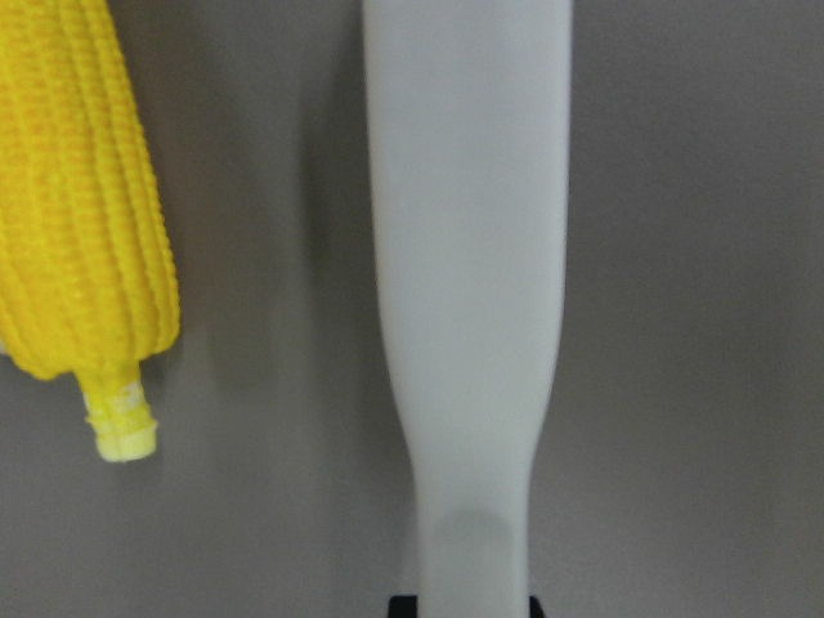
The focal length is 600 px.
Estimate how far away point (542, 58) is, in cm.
12.9
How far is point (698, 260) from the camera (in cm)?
19.9
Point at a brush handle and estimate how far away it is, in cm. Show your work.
Position in the image: (470, 256)
Opposite edges: (380, 309), (563, 309)
Size in the image = 563 − 380 = 183 px
True size ≈ 4.4 cm
Distance from the camera = focal length × true size / size in the image = 600 × 4.4 / 183 = 14.4 cm
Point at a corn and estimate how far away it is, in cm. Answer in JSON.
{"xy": [84, 192], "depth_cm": 17.1}
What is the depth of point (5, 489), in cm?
22.4
